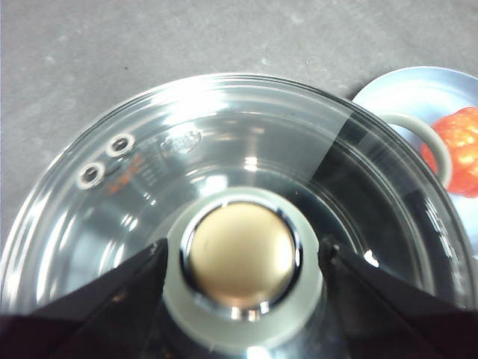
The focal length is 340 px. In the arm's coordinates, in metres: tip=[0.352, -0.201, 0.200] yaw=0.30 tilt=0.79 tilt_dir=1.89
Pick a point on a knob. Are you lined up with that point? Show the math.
Knob: at (240, 250)
Spot straight below the gripper: (244, 248)
Error right in the picture ~ -0.002 m
Error up in the picture ~ -0.003 m
Picture right, in the arm's axes = (cos(yaw), sin(yaw)) = (cos(0.30), sin(0.30)) = (0.955, 0.296)
Picture up, in the arm's axes = (-sin(yaw), cos(yaw)) = (-0.296, 0.955)
Move = error right * picture right + error up * picture up = -0.002 * (0.955, 0.296) + (-0.003) * (-0.296, 0.955) = (-0.001, -0.003) m
Target = tip + move = (0.352, -0.201) + (-0.001, -0.003) = (0.351, -0.204) m
Distance to move = sqrt((-0.001)**2 + (-0.003)**2) = 0.003 m
Lined up (within 0.02 m)? 0.003 < 0.02, so yes
